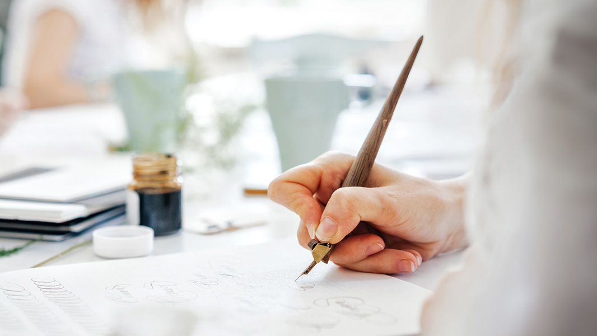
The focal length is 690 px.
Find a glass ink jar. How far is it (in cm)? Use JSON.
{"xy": [155, 194], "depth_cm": 57.0}
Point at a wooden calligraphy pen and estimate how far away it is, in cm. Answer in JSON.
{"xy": [367, 156], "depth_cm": 46.6}
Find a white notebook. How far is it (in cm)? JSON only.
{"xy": [1, 209], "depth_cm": 56.6}
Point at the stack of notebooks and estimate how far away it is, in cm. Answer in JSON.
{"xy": [32, 205], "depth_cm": 56.9}
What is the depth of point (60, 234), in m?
0.569
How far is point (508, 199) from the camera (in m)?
0.312
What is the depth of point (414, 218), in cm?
47.0
